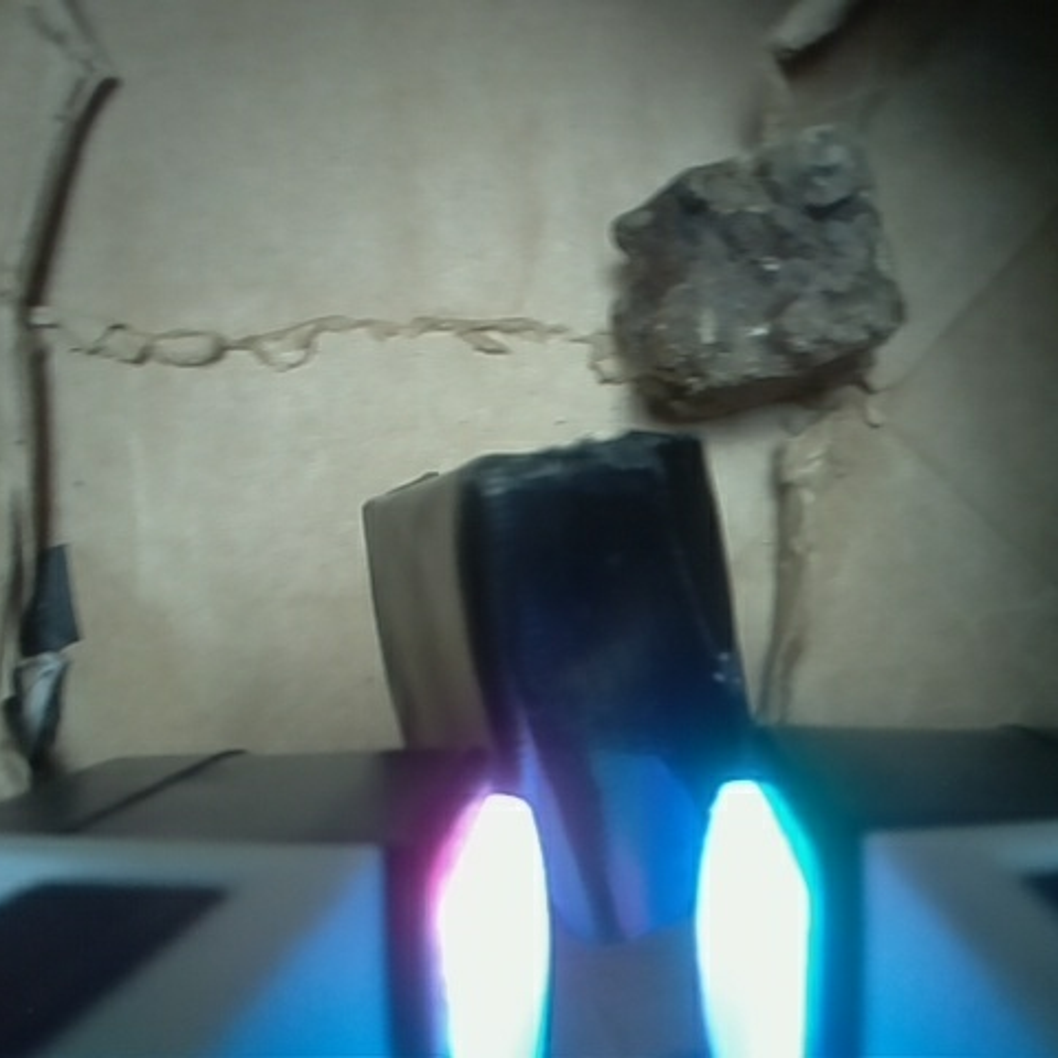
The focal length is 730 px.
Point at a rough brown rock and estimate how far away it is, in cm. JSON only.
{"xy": [759, 270], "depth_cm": 7.9}
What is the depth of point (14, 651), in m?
0.097
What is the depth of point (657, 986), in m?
0.095
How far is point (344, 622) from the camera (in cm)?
10.1
